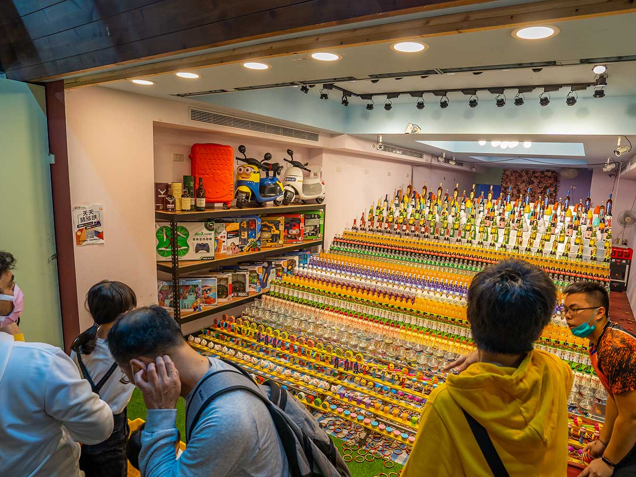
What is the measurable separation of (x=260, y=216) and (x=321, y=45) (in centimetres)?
421

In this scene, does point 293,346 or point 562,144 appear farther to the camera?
point 562,144

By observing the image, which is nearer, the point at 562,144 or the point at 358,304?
the point at 358,304

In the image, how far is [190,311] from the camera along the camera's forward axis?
4758 millimetres

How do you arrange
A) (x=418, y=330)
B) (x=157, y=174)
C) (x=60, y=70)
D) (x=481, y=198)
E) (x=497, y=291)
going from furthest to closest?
(x=481, y=198) > (x=157, y=174) > (x=418, y=330) > (x=60, y=70) > (x=497, y=291)

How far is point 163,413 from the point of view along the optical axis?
46.5 inches

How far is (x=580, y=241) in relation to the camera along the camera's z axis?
4.75 meters

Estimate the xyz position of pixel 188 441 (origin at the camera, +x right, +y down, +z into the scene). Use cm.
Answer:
(-36, 57, 112)

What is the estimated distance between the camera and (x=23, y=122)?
3.14 meters

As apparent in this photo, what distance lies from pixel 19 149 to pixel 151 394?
2812mm

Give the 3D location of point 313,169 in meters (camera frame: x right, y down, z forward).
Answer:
(-0.06, -1.19, 7.00)

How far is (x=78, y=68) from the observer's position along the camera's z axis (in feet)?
8.82

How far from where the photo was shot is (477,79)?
439cm

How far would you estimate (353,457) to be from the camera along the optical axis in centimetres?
283

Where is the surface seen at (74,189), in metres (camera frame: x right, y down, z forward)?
(-2.08, -0.41, 3.63)

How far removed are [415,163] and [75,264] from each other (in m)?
8.95

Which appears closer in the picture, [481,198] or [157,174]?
[157,174]

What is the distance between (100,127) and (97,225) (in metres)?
0.88

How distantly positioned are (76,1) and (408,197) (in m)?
5.13

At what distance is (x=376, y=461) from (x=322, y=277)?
2.16 metres

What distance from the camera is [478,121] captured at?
5.40 metres

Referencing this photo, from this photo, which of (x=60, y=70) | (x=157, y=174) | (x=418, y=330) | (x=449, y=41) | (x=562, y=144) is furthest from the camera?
(x=562, y=144)

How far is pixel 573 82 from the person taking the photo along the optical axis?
14.1ft
